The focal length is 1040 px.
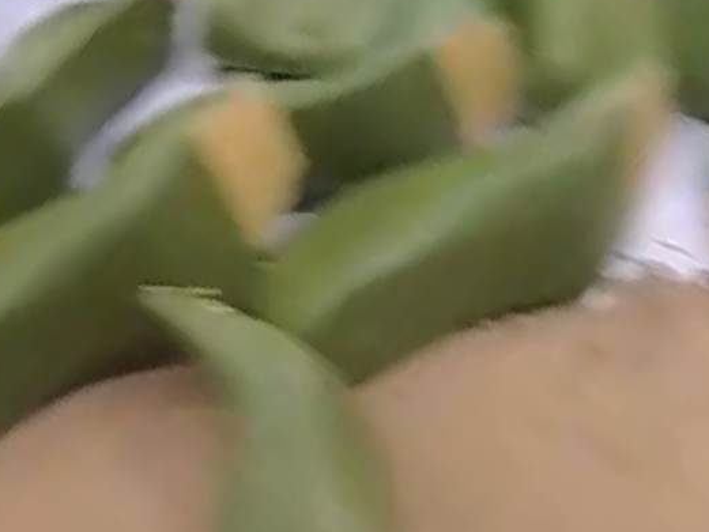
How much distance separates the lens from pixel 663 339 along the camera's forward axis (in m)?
0.487

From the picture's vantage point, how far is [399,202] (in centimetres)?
50.3

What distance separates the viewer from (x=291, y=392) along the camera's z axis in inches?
16.56

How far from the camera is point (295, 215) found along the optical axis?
1.721ft

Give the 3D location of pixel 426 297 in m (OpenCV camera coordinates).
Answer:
(0.034, 0.016, 0.484)

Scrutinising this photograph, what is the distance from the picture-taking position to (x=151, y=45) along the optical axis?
631 millimetres

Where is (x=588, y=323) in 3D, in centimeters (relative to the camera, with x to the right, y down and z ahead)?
(11.2, 2.8, 49.3)

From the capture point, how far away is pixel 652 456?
1.452 ft

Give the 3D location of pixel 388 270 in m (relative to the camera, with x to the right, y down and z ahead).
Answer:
(0.016, 0.003, 0.471)

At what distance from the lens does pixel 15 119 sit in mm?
517

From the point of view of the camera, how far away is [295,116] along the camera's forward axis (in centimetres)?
51.0

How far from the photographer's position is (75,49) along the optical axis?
1.865ft
